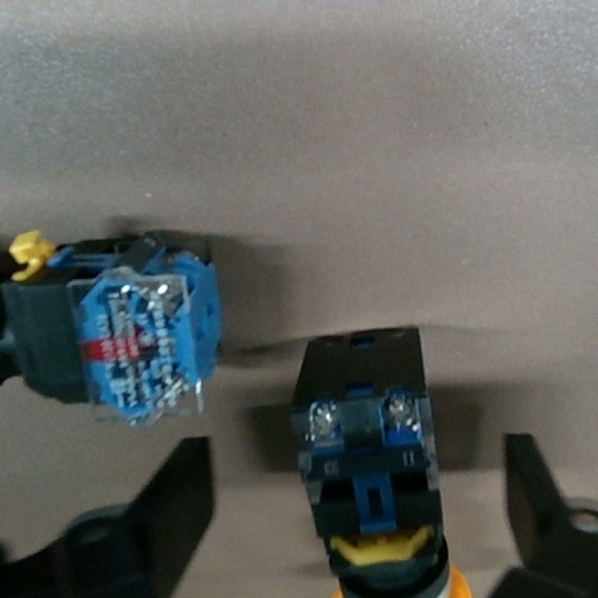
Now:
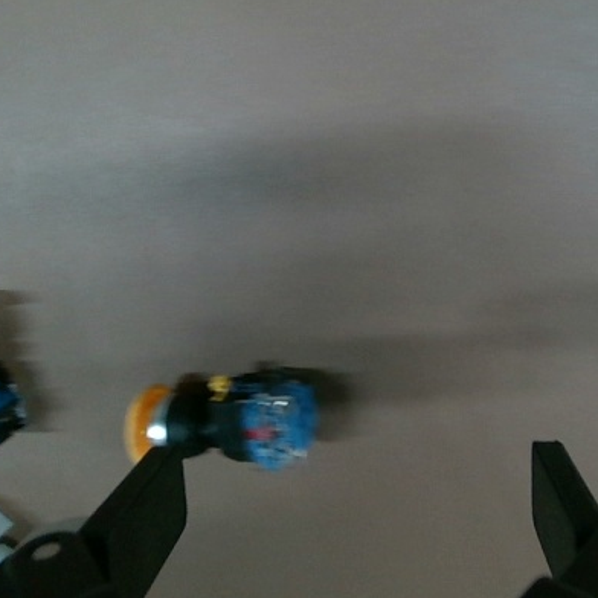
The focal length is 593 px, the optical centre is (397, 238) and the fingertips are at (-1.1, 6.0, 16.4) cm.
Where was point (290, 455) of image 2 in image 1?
[171, 390]
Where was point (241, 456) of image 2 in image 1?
[73, 393]
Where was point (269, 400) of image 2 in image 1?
[137, 282]
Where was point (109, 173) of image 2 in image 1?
out of view
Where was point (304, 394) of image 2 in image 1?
[202, 276]
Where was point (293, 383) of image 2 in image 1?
[183, 256]
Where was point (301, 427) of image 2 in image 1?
[194, 339]
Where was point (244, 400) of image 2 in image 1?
[88, 281]
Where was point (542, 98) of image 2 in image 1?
out of view
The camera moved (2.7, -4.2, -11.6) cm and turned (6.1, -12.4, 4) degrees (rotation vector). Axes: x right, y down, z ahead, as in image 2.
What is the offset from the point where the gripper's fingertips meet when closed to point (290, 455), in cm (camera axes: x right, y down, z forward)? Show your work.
Same point in image 1: (171, 390)
Lens distortion: small
Corrected for the turn = (171, 390) rotated by (-6.1, 12.4, -4) degrees = (317, 460)
Shift in x = 317 - 290 = 27 px
Pixels from centre = 317 - 397 = -80 px
Depth = (focal length × move right - pixels from centre × move ahead) / shift = (593 × 2.7 - (-80) × (-11.6)) / 27 = (1601.1 - 928) / 27 = 673.1 / 27 = 24.9 cm
Right of the camera = (x - centre x) × depth / focal length = (290 - 397) × 24.9 / 593 = -4.5 cm
Down from the camera = (y - centre y) × depth / focal length = (455 - 238) × 24.9 / 593 = 9.1 cm
From the fingertips = (right, down, depth) - fingertips = (-4.5, 9.1, 24.9) - (-1.1, 6.0, 16.4) = (-3.4, 3.1, 8.5) cm
Between the fingers? no
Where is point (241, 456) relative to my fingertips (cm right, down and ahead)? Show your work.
Same point in image 1: (73, 393)
Lens distortion: small, but there's too little parallax to triangulate reliably
Depth by eye ≈ 25.4 cm
Right of the camera = (x - centre x) × depth / focal length = (241 - 397) × 25.4 / 593 = -6.7 cm
Down from the camera = (y - centre y) × depth / focal length = (456 - 238) × 25.4 / 593 = 9.3 cm
From the fingertips = (right, down, depth) - fingertips = (-6.7, 9.3, 25.4) - (-1.1, 6.0, 16.4) = (-5.6, 3.3, 9.0) cm
Between the fingers? no
